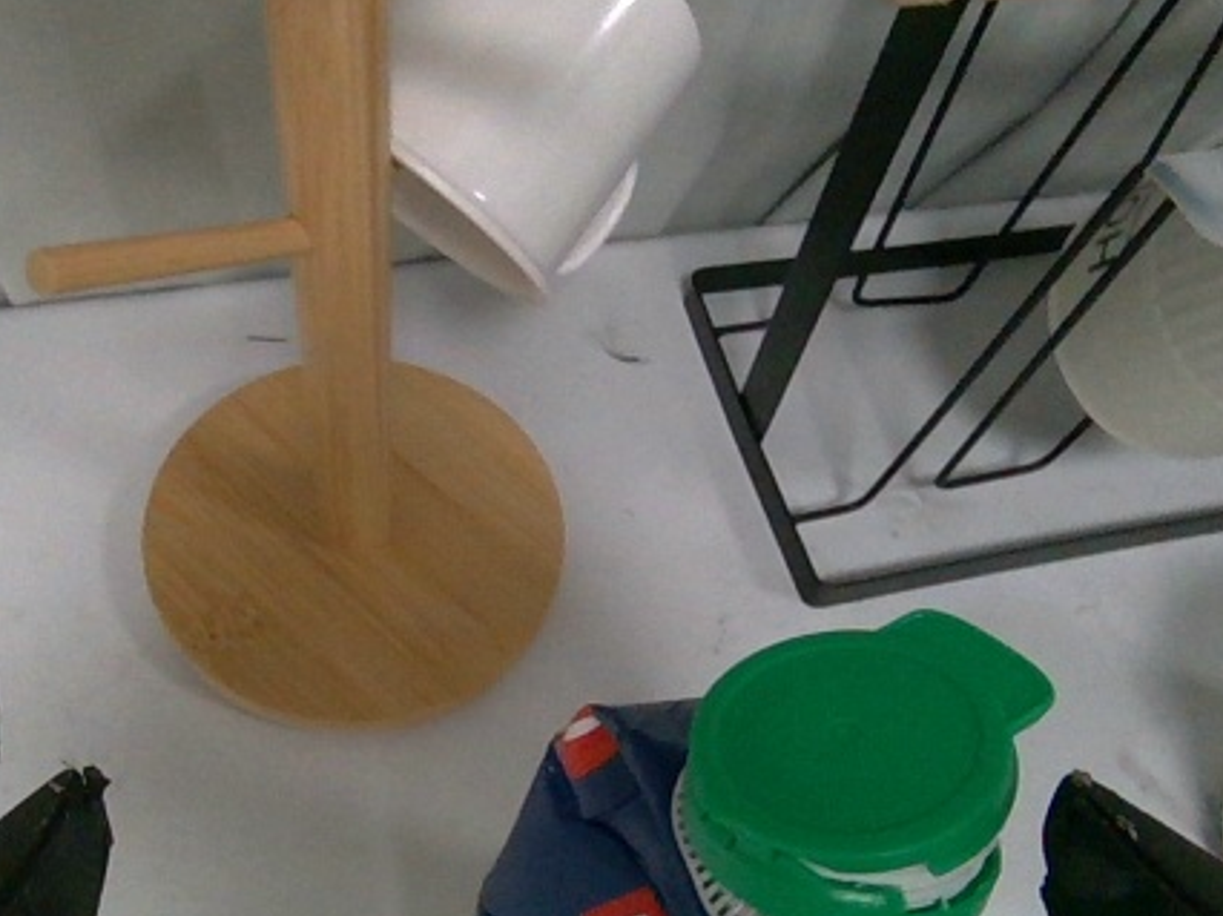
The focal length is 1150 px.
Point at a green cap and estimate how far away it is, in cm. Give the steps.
Pixel: (848, 753)
Endpoints: (697, 719), (1007, 815)
Span in the image = √((1007 - 697)² + (815 - 719)²) = 325 px
True span ≈ 2.9 cm
Distance from the camera = focal length · true span / span in the image = 1150 · 2.9 / 325 = 10.3 cm
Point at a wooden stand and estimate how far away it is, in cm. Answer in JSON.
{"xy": [351, 524], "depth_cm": 32.2}
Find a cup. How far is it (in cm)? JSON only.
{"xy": [544, 41], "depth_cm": 23.3}
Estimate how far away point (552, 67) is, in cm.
23.4
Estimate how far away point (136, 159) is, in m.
0.324
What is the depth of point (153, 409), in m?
0.377
